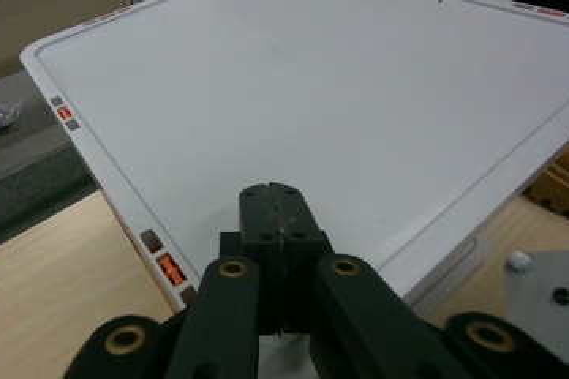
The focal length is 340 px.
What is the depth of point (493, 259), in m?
0.28
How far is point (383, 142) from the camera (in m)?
0.14
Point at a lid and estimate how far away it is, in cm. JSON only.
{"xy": [315, 101], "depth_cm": 15.9}
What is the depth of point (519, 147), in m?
0.12
